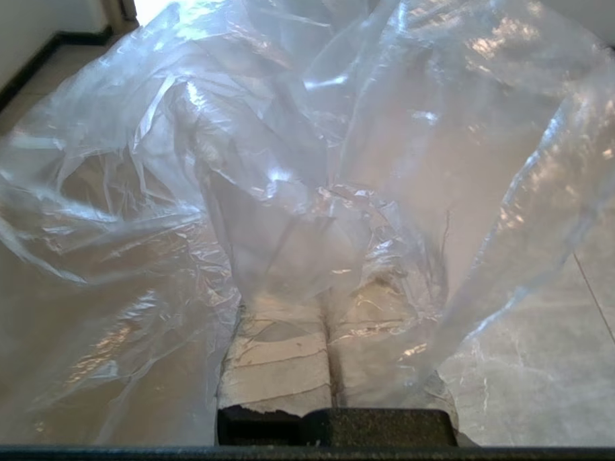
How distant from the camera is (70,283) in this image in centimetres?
85.3

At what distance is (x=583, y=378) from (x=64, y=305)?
0.957m

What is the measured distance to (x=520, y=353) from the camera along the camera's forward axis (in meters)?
0.803

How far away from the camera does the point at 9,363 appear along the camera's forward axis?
0.742 m

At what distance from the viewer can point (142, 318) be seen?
31.97 inches

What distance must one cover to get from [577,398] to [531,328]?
0.441ft

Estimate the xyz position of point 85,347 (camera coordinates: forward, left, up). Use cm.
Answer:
(76.2, 40.4, -21.4)

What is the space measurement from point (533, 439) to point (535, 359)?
0.487 ft

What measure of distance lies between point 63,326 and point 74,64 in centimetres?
109.0

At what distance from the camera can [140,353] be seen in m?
0.762

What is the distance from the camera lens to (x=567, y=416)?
2.407 ft

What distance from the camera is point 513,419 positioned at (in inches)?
28.52

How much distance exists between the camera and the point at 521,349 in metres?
0.810

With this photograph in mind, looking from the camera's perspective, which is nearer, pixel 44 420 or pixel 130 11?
pixel 44 420

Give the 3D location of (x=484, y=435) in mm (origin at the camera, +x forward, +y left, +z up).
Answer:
(703, -275, -322)

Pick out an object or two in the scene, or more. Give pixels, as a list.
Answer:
- trash bag (279, 172)

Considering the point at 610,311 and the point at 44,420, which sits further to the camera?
the point at 610,311

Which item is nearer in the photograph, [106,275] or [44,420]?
[44,420]
